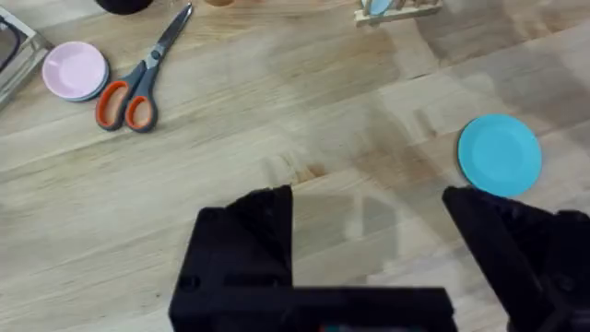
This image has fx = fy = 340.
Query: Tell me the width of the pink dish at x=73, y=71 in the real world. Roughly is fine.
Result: 9 cm
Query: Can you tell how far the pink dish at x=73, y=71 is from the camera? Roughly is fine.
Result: 45 cm
